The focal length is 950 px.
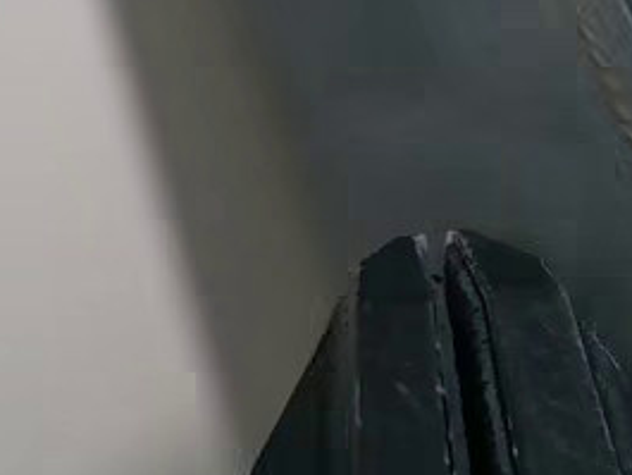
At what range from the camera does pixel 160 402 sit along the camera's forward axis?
12.2 cm

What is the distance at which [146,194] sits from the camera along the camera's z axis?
134 mm

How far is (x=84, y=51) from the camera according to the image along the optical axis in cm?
14.1

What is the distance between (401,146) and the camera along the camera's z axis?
0.110 metres

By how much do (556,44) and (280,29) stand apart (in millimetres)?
39

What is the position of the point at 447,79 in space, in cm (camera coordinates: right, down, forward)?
(1.5, -1.8, 10.7)

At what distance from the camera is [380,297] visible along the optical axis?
8.6 cm

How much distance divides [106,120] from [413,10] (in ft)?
0.167

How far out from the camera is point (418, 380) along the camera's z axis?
0.071 meters

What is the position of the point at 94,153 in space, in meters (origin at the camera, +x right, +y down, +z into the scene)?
(-0.031, -0.012, 0.134)

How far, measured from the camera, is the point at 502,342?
0.250 ft

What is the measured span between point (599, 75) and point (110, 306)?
0.226ft

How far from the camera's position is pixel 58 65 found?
0.139 metres

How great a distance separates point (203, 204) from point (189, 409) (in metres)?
0.029

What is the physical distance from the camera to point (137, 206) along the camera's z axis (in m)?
0.133

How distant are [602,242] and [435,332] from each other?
0.079 ft

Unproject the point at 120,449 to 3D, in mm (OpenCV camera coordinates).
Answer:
(-24, 26, 118)
